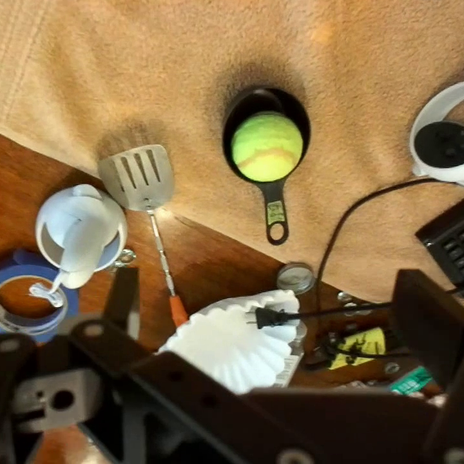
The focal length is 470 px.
| the small black pan depth | 42 centimetres |
| the ball width | 6 centimetres |
